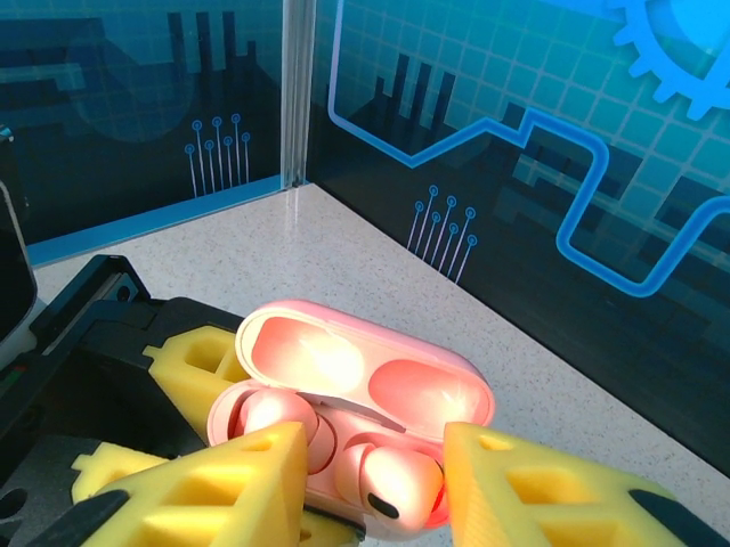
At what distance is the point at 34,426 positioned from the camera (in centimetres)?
10.7

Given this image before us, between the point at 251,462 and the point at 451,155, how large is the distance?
0.64 m

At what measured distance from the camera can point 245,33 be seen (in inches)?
28.68

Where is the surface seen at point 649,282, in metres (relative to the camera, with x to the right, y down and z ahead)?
(0.332, 0.005, 0.519)

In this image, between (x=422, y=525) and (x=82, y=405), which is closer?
(x=422, y=525)

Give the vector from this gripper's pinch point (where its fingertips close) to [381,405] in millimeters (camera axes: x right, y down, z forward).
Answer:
(2, -5, 10)

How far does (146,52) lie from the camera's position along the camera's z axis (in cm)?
64.5

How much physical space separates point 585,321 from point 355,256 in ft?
1.18

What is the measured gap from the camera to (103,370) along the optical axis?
4.82 inches

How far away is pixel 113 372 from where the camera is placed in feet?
0.40

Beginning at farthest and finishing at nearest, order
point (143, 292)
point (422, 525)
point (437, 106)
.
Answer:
point (437, 106) → point (143, 292) → point (422, 525)

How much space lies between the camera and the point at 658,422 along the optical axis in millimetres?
568

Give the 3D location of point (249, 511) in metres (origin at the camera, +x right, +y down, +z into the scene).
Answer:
(-0.016, 0.031, 0.059)

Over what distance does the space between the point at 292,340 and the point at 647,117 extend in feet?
1.67

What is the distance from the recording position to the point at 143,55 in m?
0.64

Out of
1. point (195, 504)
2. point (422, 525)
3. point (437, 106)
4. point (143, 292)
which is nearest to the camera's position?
point (195, 504)

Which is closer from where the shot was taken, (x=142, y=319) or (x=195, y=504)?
(x=195, y=504)

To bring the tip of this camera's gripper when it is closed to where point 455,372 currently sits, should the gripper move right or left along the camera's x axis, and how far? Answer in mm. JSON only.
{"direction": "right", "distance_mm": 19}

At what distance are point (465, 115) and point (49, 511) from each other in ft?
2.06

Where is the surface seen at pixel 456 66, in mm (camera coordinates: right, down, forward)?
(122, -287, 603)

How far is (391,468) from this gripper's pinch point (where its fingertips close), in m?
0.007

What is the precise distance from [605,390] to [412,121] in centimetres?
47.9

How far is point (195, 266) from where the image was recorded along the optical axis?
67.9 centimetres

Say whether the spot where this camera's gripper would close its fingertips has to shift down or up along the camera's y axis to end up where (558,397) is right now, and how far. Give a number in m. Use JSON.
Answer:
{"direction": "down", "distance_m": 0.122}

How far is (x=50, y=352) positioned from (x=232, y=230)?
0.67m

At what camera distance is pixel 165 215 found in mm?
783
